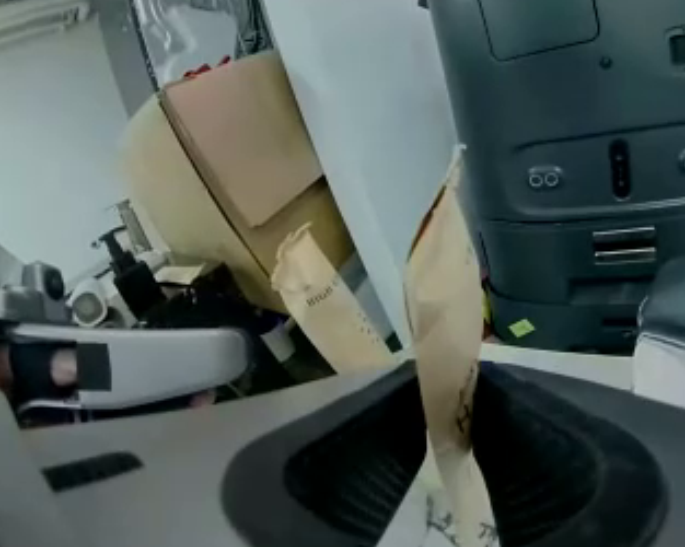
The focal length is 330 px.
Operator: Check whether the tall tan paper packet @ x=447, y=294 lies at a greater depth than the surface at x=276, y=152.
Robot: No.
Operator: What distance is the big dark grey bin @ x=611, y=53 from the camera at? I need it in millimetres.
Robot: 253 millimetres.
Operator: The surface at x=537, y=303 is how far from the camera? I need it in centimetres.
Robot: 56.3 centimetres.
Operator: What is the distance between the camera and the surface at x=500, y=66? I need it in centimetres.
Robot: 36.2 centimetres.
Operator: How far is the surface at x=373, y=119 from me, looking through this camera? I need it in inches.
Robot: 22.4 inches.
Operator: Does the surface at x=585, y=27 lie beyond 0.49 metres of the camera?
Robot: No.
